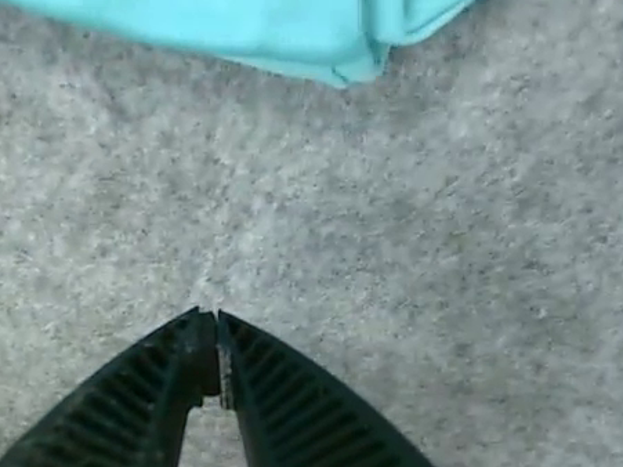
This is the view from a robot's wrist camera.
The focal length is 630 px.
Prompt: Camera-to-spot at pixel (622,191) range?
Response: Relative to the camera, the spot at pixel (622,191) sits at a depth of 0.157 meters.

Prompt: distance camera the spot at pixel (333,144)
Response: Judging by eye, the spot at pixel (333,144) is 0.144 meters from the camera.

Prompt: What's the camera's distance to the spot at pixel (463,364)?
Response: From the viewpoint of this photo, the spot at pixel (463,364) is 0.174 meters away.

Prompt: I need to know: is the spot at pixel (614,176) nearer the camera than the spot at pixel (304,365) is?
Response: Nope.

